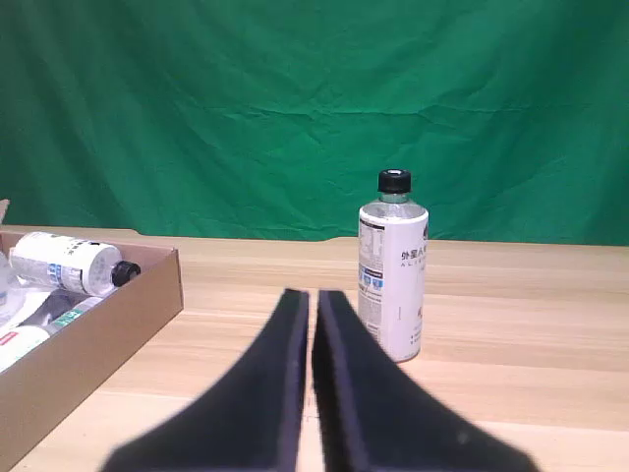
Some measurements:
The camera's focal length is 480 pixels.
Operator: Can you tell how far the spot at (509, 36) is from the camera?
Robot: 36.6 inches
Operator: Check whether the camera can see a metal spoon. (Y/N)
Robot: N
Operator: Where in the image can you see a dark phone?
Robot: not in view
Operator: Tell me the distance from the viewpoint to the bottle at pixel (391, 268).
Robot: 17.7 inches
